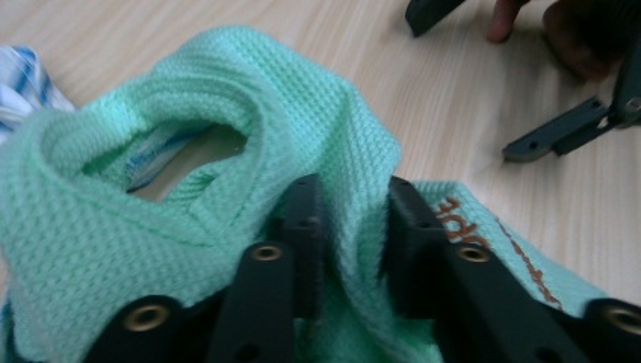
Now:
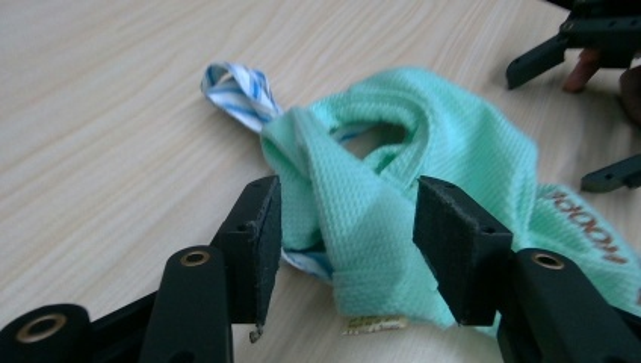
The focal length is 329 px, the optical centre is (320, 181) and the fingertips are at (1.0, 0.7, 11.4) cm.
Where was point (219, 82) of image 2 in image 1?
out of view
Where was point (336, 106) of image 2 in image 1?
[137, 98]
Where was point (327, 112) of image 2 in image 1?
[126, 107]
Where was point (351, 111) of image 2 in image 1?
[156, 105]
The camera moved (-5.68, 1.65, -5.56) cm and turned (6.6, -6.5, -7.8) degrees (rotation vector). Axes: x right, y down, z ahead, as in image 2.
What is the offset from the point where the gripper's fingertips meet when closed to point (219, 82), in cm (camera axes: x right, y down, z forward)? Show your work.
In image 1: out of view, so can't triangulate
Depth: about 19.8 cm
Right of the camera = (x - centre x) * depth / focal length = (219 - 320) * 19.8 / 329 = -6.1 cm
Down from the camera = (y - centre y) * depth / focal length = (82 - 181) * 19.8 / 329 = -6.0 cm
Offset = (right, down, depth) - fingertips = (-6.1, -6.0, 19.8) - (1.0, 0.7, 11.4) = (-7.1, -6.7, 8.4) cm
Between the fingers? no
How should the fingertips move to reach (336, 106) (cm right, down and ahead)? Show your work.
In image 1: (137, 98)
Lens distortion: small
With the camera's turn undone = (137, 98) rotated by (-6.6, 6.5, 7.8) degrees = (196, 121)
Shift in x = 196 - 336 = -140 px
Pixels from centre = 196 - 320 = -124 px
Depth = (focal length * move right - pixels from centre * move ahead) / shift = (329 * (-5.68) - (-124) * (-5.56)) / (-140) = (-1868.72 - 689.44) / (-140) = -2558.16 / (-140) = 18.3 cm
Right of the camera = (x - centre x) * depth / focal length = (336 - 320) * 18.3 / 329 = 0.9 cm
Down from the camera = (y - centre y) * depth / focal length = (106 - 181) * 18.3 / 329 = -4.2 cm
Offset = (right, down, depth) - fingertips = (0.9, -4.2, 18.3) - (1.0, 0.7, 11.4) = (-0.1, -4.9, 6.9) cm
Between the fingers? no
